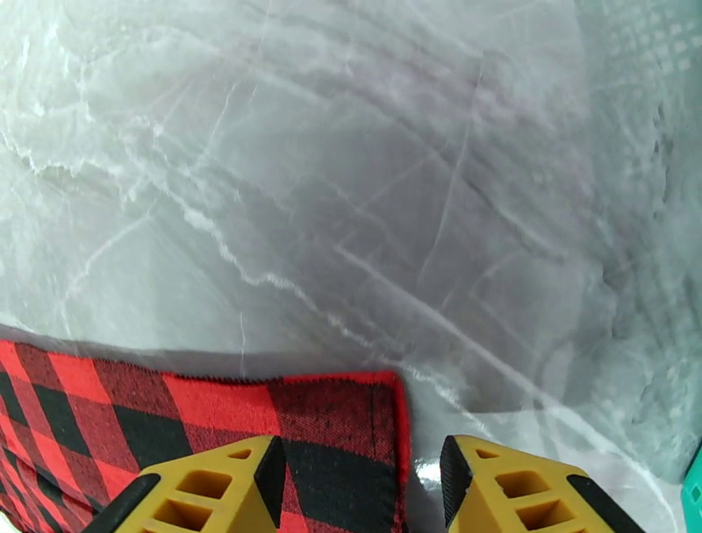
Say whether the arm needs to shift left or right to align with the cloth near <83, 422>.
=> Left
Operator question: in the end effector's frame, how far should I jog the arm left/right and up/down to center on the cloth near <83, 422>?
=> Left: 13.5 centimetres, down: 3.7 centimetres
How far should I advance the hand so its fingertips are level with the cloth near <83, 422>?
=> Approximately 1.8 centimetres
